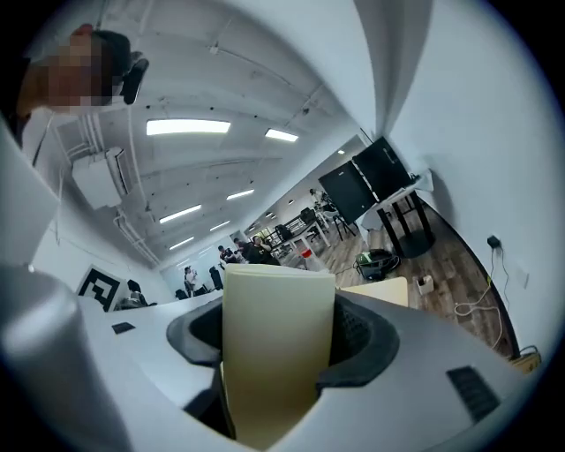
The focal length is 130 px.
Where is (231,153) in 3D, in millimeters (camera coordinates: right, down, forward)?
(-1329, -1888, 3242)

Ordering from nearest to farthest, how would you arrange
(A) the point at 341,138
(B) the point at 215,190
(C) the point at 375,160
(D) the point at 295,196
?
1. (C) the point at 375,160
2. (A) the point at 341,138
3. (B) the point at 215,190
4. (D) the point at 295,196

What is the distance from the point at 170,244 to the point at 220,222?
2458 millimetres

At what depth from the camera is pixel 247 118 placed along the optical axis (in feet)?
7.964

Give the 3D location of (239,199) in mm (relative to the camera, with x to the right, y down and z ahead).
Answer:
(-2107, -1221, 6578)

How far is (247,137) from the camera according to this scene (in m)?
2.987

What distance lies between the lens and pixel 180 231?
508.1 cm

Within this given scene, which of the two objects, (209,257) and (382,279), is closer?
(382,279)

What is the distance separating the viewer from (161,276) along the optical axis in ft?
14.486

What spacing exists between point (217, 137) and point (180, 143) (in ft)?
2.635

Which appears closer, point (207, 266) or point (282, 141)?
point (282, 141)

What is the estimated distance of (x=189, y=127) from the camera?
134.9 cm

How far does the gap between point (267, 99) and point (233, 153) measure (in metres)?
1.684

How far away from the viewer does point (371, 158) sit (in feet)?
3.246

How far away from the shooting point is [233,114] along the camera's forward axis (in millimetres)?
2127

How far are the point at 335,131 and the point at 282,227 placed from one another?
11.121ft

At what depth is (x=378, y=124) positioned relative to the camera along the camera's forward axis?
4.103ft

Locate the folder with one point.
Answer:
(276,352)
